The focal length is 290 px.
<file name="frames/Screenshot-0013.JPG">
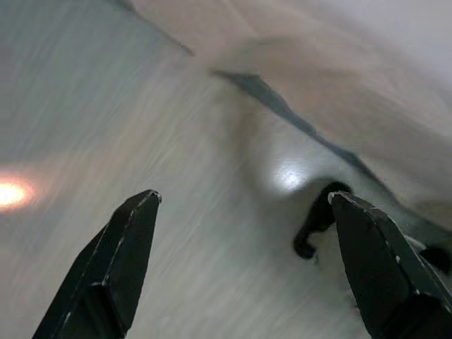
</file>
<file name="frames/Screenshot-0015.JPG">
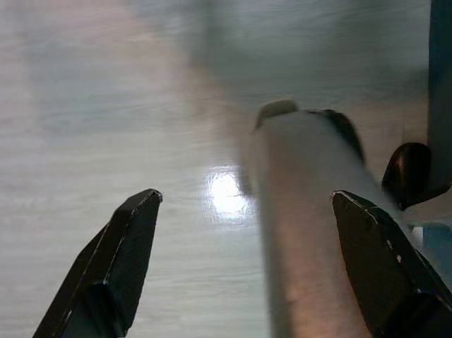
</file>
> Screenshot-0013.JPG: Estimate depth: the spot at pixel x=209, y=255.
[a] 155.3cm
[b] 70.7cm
b
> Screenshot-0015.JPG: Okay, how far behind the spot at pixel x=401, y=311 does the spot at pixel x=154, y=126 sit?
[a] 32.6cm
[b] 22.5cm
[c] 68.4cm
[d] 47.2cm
d
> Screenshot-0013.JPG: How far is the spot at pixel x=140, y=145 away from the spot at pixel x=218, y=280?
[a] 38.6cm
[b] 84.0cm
a
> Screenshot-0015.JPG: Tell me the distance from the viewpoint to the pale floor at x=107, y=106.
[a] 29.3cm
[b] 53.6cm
b
